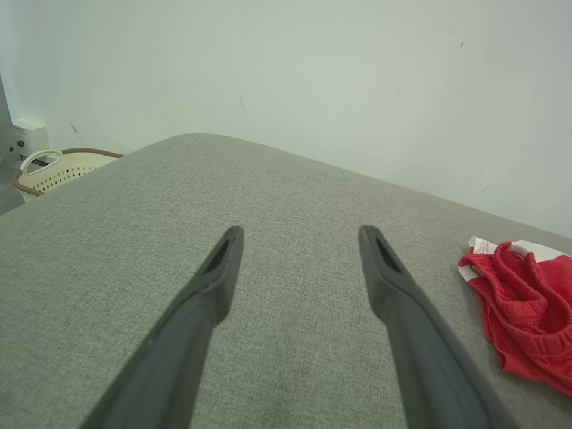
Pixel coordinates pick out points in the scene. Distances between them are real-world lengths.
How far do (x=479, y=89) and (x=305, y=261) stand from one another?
495mm

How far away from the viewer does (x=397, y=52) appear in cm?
50.1

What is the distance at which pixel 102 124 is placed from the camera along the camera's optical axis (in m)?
0.688

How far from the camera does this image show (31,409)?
0.141m

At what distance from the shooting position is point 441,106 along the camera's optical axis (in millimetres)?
524

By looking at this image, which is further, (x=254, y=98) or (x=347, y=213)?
(x=254, y=98)

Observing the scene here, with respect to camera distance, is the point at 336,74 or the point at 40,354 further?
the point at 336,74

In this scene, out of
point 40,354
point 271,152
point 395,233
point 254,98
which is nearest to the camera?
point 40,354

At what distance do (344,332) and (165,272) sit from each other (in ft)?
0.448

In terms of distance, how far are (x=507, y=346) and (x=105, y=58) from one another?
0.815m

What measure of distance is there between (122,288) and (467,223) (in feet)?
1.285

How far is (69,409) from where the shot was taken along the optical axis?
0.476 ft

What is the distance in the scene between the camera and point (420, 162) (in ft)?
1.899

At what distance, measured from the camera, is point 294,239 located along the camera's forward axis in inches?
10.57

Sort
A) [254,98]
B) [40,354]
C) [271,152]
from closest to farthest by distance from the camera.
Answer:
1. [40,354]
2. [271,152]
3. [254,98]

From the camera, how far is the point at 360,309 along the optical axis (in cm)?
21.8

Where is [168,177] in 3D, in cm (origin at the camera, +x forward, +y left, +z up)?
(33.0, 13.3, 4.1)

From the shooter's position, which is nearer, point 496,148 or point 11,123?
point 496,148

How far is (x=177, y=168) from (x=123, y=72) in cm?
43.3

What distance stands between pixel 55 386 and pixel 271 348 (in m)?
0.118

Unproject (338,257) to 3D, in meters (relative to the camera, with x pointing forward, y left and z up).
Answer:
(0.257, -0.046, -0.038)

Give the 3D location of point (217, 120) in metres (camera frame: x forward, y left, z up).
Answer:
(0.627, 0.149, 0.205)

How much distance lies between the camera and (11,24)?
62.6 cm
